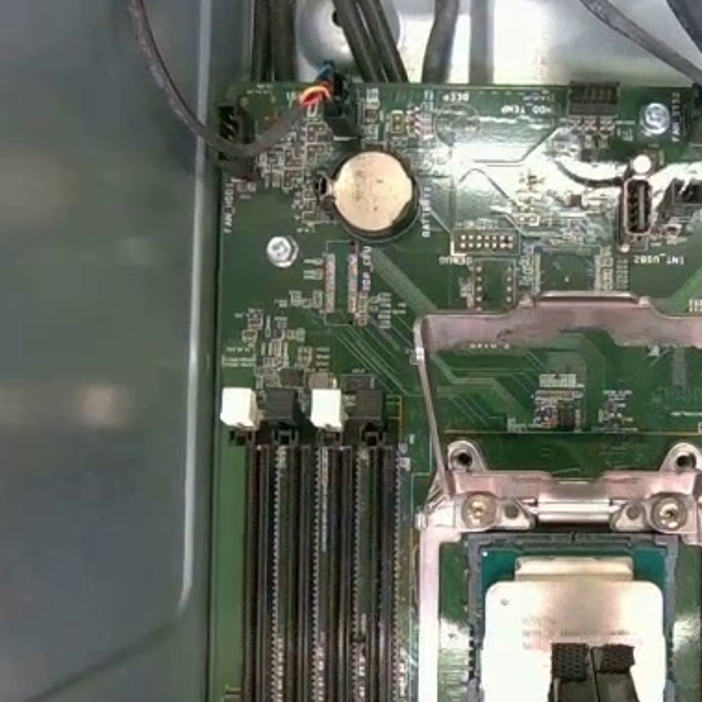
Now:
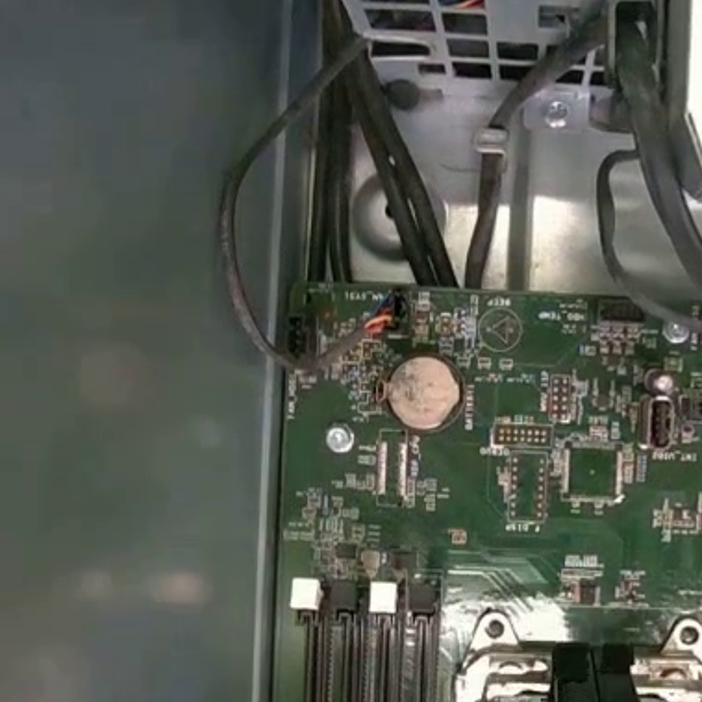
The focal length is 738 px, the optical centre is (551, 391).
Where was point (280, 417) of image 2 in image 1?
[216, 231]
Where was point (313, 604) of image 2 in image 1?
[248, 420]
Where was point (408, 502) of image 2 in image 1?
[360, 320]
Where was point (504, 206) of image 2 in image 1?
[464, 14]
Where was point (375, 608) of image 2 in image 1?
[318, 424]
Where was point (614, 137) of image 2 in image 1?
out of view
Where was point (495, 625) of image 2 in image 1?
[462, 458]
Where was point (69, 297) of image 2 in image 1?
out of view
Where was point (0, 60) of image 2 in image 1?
out of view
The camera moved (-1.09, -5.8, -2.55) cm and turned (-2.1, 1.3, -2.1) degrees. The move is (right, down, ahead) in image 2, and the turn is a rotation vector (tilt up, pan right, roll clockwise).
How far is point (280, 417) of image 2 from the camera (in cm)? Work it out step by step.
Match in image 1: (216, 231)
Lens distortion: small
Corrected for the turn = (216, 231) rotated by (2.1, -1.3, 2.1) degrees = (199, 188)
Shift in y = 188 − 417 = -229 px
Pixels from centre = 188 − 391 = -203 px
Depth = (focal length × move down − pixels from centre × move ahead) / shift = (738 × (-5.8) − (-203) × (-2.55)) / (-229) = (-4280.4 − 517.65) / (-229) = -4798.05 / (-229) = 21.0 cm
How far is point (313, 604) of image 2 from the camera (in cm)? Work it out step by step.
Match in image 1: (248, 420)
Lens distortion: small
Corrected for the turn = (248, 420) rotated by (2.1, -1.3, 2.1) degrees = (228, 382)
Shift in y = 382 − 604 = -222 px
Pixels from centre = 382 − 391 = -9 px
Depth = (focal length × move down − pixels from centre × move ahead) / shift = (738 × (-5.8) − (-9) × (-2.55)) / (-222) = (-4280.4 − 22.95) / (-222) = -4303.35 / (-222) = 19.4 cm
